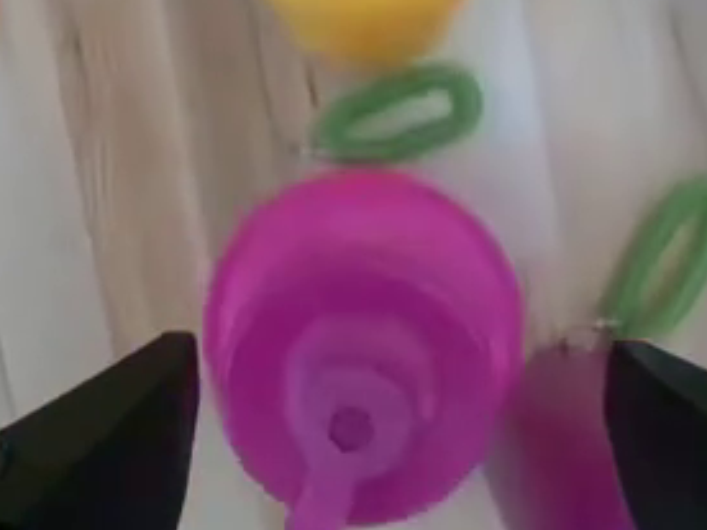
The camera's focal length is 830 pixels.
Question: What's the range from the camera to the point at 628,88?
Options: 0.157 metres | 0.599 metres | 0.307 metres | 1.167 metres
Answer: 0.307 metres

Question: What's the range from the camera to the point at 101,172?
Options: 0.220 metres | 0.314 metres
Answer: 0.314 metres

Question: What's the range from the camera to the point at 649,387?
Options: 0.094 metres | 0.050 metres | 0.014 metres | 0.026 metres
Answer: 0.094 metres

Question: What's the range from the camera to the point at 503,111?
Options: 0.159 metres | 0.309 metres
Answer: 0.309 metres

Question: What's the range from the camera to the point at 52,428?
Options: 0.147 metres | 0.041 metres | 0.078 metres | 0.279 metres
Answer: 0.078 metres

